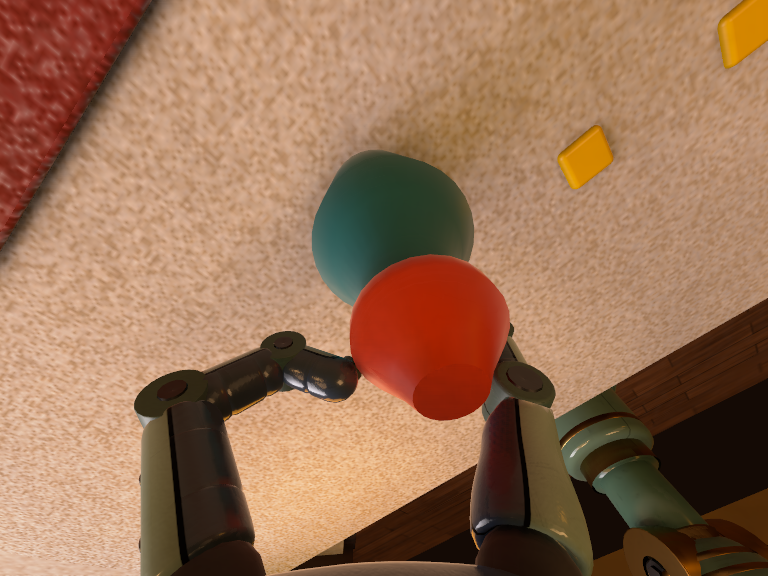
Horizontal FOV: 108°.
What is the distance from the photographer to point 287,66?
189 mm

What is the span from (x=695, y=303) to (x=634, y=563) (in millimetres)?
392

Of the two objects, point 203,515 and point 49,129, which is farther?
point 49,129

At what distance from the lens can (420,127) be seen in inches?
8.41

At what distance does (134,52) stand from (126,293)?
0.613 ft

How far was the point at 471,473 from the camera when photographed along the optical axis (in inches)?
73.93

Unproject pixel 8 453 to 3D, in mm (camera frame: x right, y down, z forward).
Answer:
(-443, 195, 329)

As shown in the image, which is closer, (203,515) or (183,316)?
(203,515)

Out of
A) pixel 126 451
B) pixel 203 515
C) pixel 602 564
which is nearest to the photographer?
pixel 203 515

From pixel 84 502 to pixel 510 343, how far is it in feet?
2.015

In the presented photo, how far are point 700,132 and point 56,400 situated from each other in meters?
0.671

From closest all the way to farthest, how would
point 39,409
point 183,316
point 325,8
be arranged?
point 325,8, point 183,316, point 39,409

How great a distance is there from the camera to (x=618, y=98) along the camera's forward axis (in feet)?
0.713

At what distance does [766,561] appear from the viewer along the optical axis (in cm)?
34.7

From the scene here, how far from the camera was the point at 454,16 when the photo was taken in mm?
185

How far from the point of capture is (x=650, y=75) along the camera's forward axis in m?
0.212

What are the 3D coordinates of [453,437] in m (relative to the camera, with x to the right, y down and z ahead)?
(0.099, 0.213, 0.398)

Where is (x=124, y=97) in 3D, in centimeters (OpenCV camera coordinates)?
(-17.5, -12.8, 18.8)

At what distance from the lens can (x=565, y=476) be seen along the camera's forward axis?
4.3cm

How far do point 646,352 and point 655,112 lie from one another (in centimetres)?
28.3

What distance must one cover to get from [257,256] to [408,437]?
311 mm

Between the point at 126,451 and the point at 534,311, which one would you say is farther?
the point at 126,451

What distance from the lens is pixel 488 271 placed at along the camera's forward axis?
0.278 meters
